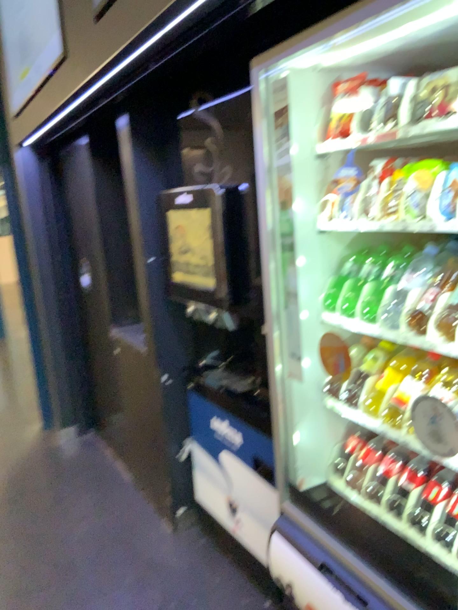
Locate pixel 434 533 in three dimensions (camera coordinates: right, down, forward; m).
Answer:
(0.52, 0.60, 1.30)

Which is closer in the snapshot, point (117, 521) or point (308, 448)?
point (308, 448)

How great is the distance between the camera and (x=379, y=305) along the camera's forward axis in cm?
139

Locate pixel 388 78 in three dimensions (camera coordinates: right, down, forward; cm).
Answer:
(40, -55, 128)

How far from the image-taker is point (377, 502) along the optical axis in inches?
58.3

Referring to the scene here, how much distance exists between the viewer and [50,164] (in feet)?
9.99

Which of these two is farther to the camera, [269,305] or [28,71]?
[28,71]

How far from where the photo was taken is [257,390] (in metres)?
1.63

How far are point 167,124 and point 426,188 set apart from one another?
3.81 ft

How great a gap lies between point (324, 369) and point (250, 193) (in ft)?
1.71

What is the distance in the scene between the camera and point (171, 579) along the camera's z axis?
2062mm

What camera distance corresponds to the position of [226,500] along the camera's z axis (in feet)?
6.40

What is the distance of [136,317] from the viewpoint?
2.51 metres

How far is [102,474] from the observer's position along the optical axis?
2945 millimetres

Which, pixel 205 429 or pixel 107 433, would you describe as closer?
pixel 205 429

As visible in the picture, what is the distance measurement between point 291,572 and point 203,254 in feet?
3.25

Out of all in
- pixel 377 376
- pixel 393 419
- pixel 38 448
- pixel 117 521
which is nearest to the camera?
pixel 393 419

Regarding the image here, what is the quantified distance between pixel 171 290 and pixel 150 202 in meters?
0.41

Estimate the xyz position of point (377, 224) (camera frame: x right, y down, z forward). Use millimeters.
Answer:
(372, -186, 1282)

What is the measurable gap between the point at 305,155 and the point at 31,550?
2095mm

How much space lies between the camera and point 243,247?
5.31ft

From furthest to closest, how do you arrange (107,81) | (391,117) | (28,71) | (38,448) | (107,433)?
(38,448) → (107,433) → (28,71) → (107,81) → (391,117)

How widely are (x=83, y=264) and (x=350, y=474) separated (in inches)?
71.8
